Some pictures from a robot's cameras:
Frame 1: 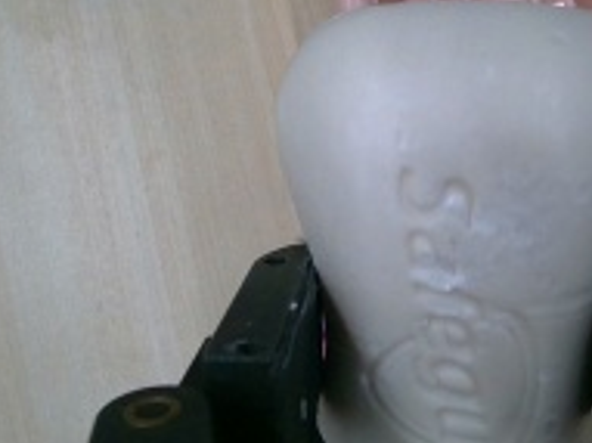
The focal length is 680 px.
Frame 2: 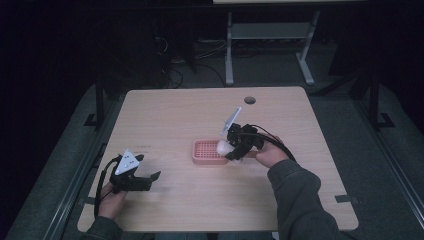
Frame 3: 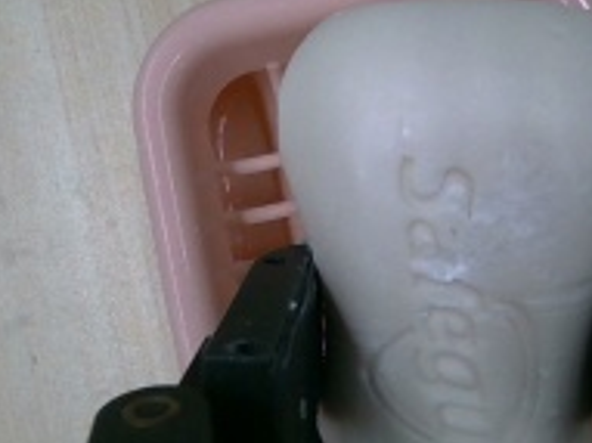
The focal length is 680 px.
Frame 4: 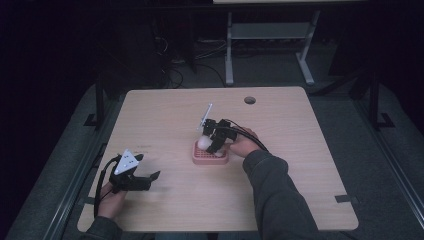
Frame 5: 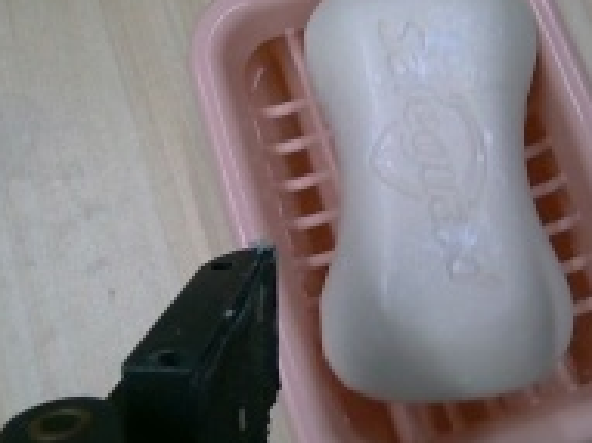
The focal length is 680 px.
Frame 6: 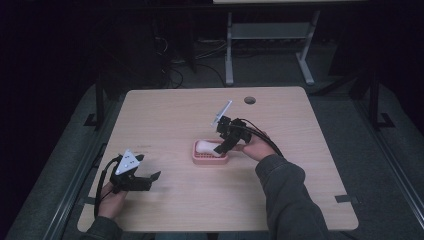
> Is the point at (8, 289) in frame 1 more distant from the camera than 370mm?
no
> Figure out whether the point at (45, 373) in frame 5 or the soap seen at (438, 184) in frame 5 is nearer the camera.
The soap seen at (438, 184) in frame 5.
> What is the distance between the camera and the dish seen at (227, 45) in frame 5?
That's 158mm.
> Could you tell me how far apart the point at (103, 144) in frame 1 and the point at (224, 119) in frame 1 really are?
Looks like 34mm.
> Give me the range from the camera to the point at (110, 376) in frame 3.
Roughly 149mm from the viewpoint.
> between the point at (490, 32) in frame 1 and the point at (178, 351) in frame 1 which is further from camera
The point at (178, 351) in frame 1, by depth.
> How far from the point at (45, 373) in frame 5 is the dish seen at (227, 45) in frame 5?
Around 95mm.
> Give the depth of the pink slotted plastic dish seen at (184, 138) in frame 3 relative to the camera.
Roughly 120mm from the viewpoint.
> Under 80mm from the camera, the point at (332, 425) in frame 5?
no
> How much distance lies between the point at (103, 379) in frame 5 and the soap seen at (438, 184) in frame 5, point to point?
Somewhere around 102mm.
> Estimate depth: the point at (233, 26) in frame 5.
Depth: 158mm.
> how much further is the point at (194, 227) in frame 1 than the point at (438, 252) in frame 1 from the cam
It's 113mm deeper.
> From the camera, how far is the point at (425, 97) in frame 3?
I'd say 76mm.
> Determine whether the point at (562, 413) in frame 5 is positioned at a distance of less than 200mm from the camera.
yes
